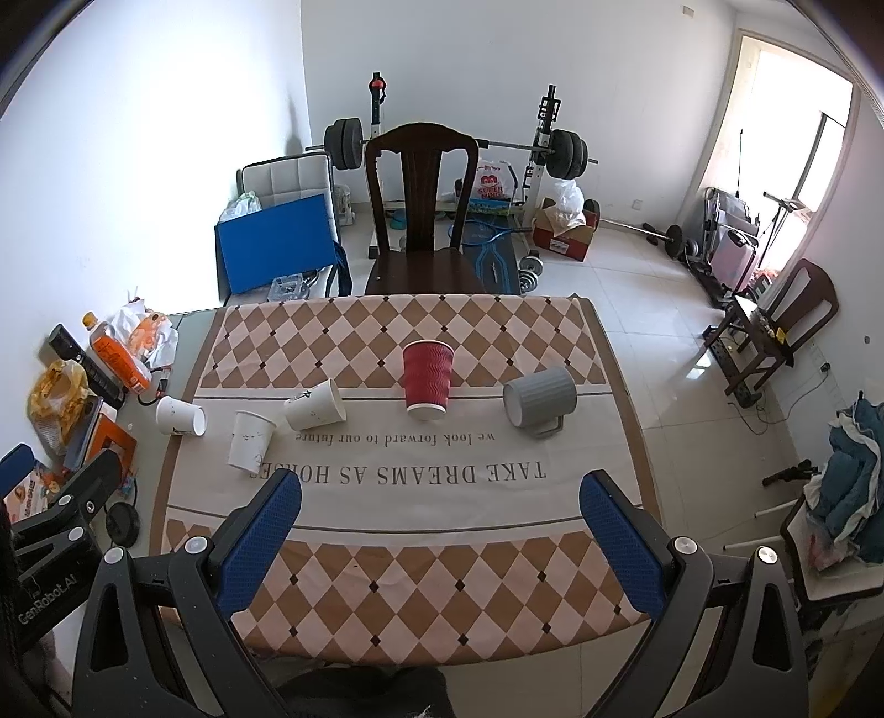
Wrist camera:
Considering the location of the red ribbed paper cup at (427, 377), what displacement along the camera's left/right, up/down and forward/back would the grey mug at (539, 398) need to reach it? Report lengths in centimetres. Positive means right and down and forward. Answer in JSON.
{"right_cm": -17.7, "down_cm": -3.3, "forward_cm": 2.1}
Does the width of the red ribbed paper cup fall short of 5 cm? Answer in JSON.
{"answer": false}
